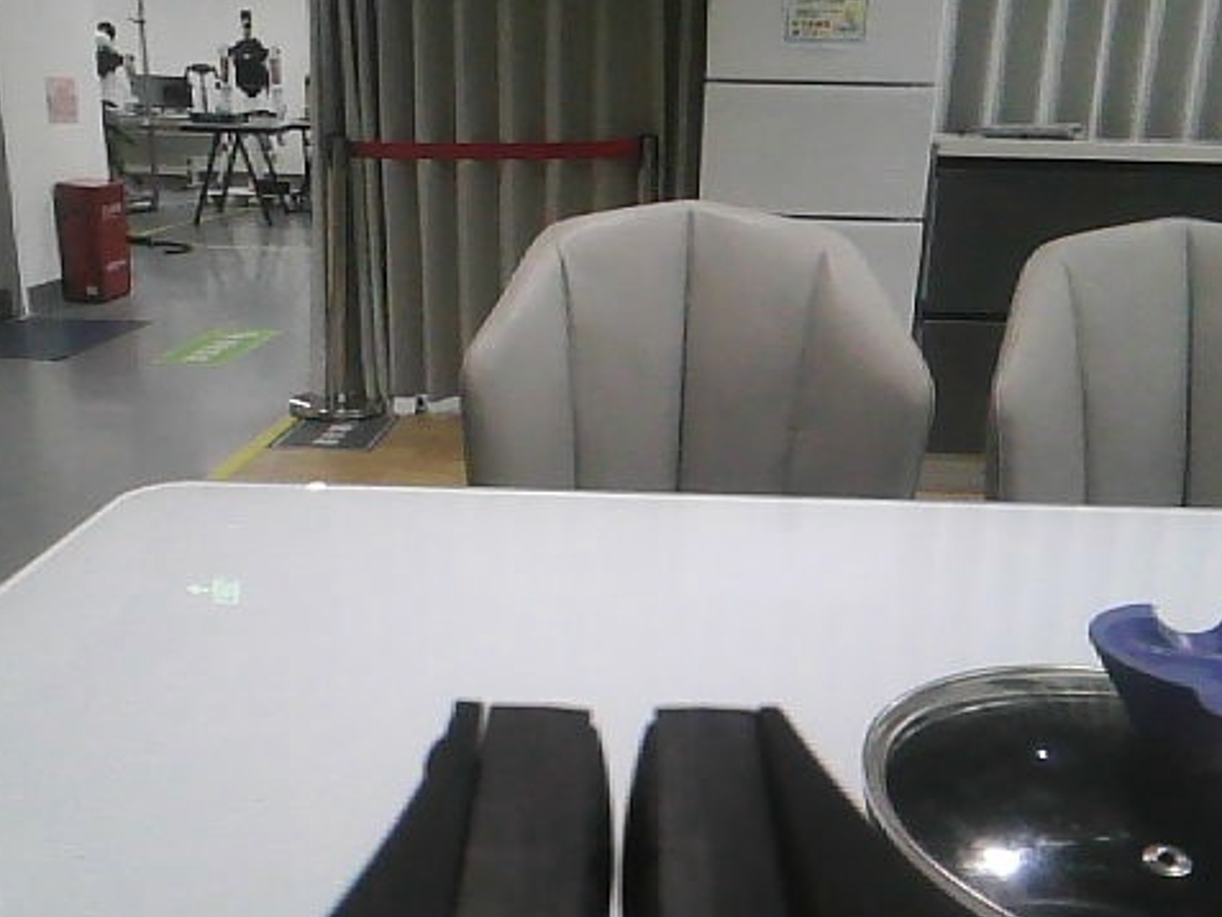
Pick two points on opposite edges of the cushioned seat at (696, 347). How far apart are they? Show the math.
Physical span ≈ 44.8 cm
Endpoints: (473, 341), (919, 353)
Span in the image = sqrt((919 - 473)^2 + (353 - 341)^2) = 446 px
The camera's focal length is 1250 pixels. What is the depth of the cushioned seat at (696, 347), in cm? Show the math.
Distance from the camera = focal length * physical span / span in the image = 1250 * 44.8 / 446 = 125.6 cm
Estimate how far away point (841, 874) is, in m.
0.09
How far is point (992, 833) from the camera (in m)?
0.33
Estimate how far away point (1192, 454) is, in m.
1.33
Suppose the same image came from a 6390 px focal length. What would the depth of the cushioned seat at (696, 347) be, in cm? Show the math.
Distance from the camera = focal length * physical span / span in the image = 6390 * 44.8 / 446 = 641.9 cm
